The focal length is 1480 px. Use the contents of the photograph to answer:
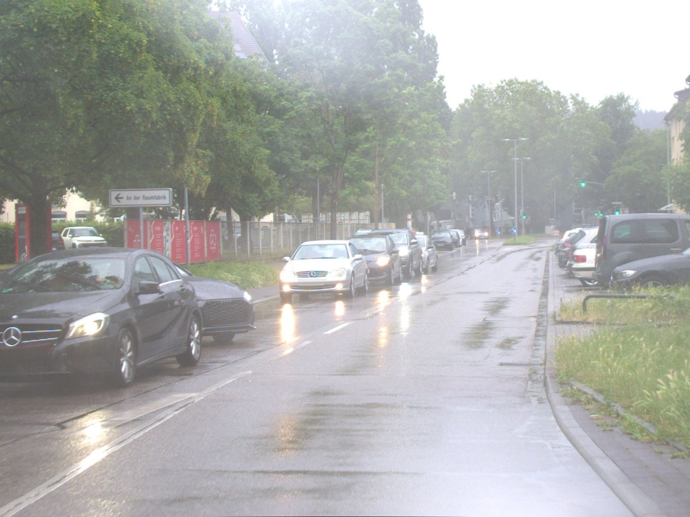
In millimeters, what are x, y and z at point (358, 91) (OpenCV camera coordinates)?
(481, -6070, 53863)

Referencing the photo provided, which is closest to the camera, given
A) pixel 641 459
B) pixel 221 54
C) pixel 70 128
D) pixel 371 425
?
pixel 641 459

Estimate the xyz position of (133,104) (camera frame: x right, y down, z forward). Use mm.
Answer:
(-4855, -3504, 33871)

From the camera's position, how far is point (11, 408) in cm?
1415

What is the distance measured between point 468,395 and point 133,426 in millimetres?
3536

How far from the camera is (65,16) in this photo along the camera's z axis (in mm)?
30937

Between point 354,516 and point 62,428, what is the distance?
4.60 meters

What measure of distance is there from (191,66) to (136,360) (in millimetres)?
22789

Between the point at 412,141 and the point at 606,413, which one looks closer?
the point at 606,413

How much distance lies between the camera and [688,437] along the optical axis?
10.3 meters

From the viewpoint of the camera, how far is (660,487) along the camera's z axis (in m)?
8.92

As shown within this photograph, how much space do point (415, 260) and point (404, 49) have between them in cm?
953

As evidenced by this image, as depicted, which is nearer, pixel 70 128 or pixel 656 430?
pixel 656 430

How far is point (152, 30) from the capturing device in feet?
119

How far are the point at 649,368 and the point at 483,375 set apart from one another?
3782 mm

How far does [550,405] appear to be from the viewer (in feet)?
44.6

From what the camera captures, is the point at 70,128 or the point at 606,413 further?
the point at 70,128

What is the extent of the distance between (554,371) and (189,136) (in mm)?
21967

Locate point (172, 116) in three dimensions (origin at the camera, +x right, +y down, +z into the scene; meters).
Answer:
(-4.09, -3.36, 35.03)

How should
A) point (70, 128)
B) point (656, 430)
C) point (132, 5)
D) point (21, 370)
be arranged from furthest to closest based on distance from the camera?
point (132, 5) > point (70, 128) > point (21, 370) > point (656, 430)

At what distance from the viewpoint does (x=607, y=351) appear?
14890 millimetres

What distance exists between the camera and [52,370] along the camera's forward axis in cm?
1435

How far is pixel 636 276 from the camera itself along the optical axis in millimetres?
27154
